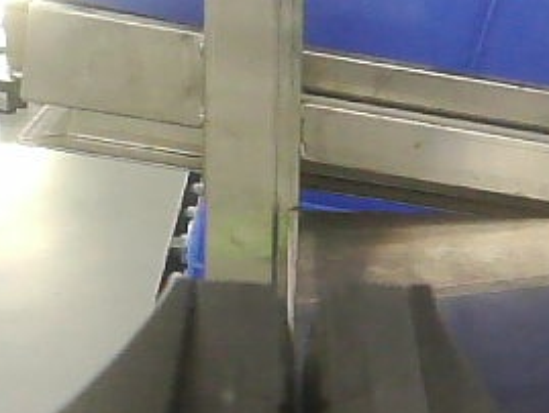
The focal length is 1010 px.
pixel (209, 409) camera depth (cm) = 9
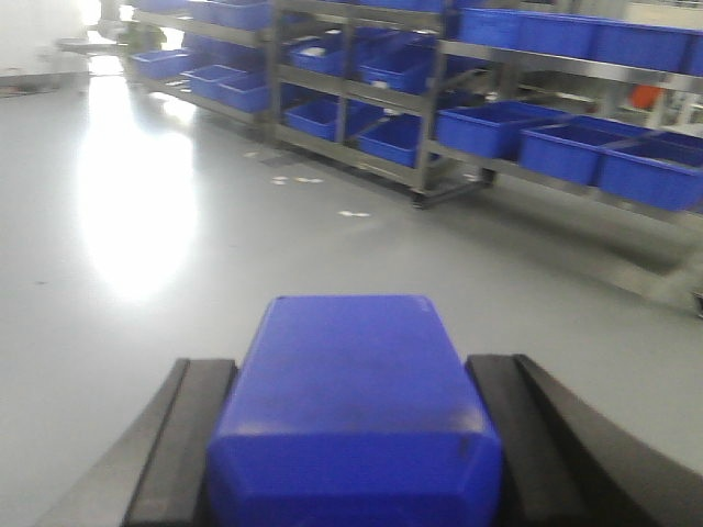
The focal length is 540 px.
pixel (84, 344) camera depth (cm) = 163
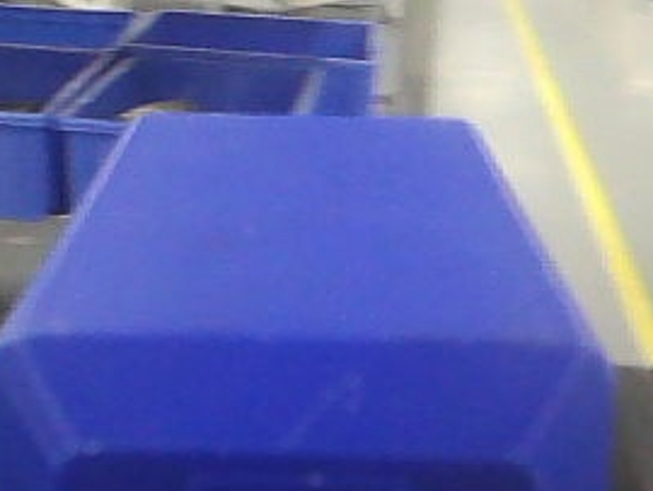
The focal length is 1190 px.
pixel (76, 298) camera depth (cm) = 9
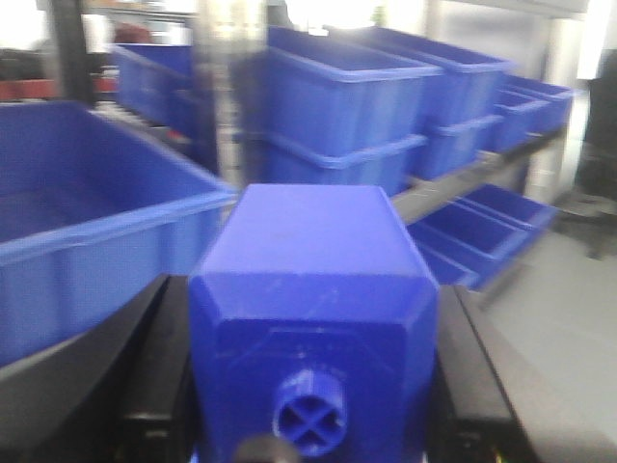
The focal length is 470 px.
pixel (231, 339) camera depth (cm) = 8
